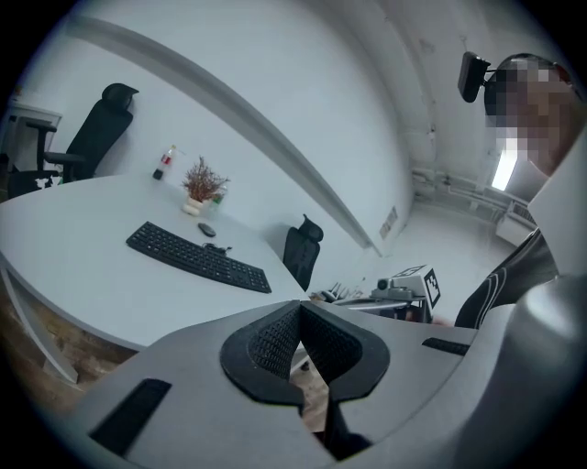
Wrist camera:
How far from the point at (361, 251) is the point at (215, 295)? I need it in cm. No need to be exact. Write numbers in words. Two hundred thirty-nine centimetres
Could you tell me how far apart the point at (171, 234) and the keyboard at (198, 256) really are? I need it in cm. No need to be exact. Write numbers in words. Twelve centimetres
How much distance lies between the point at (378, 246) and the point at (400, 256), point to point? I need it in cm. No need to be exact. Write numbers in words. Sixty-seven centimetres
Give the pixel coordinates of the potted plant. (202, 182)
